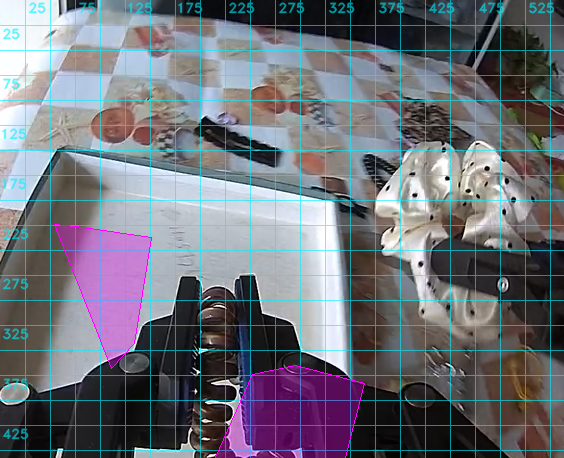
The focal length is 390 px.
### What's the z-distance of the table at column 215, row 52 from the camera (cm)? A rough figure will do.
46 centimeters.

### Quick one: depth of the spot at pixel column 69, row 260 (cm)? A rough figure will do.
23 centimeters.

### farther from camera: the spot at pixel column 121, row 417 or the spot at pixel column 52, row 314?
The spot at pixel column 52, row 314.

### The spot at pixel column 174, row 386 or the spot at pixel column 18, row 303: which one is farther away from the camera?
The spot at pixel column 18, row 303.

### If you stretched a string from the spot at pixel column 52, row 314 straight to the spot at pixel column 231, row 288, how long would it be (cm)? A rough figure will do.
12 centimeters.

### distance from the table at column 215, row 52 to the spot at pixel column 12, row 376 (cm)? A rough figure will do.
43 centimeters.

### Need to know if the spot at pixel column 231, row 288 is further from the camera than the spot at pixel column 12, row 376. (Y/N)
Y.

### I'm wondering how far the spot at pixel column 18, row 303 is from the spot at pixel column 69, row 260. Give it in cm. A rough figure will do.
5 centimeters.

